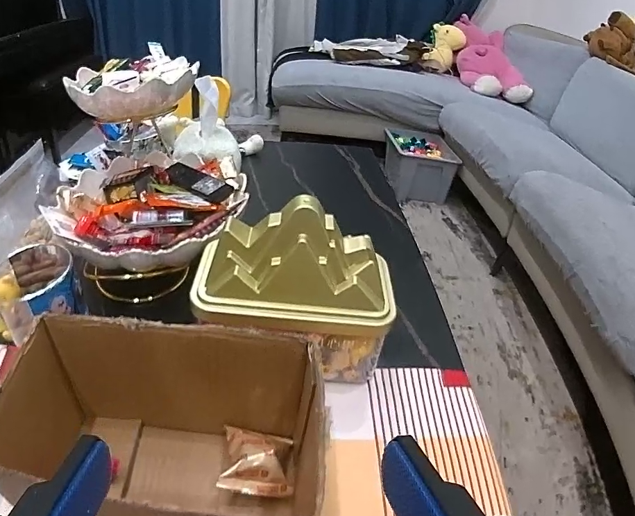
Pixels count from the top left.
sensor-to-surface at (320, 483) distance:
0.22 meters
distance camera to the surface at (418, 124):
1.86 meters
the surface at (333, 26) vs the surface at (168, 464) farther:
The surface at (333, 26)
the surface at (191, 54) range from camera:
2.30 meters
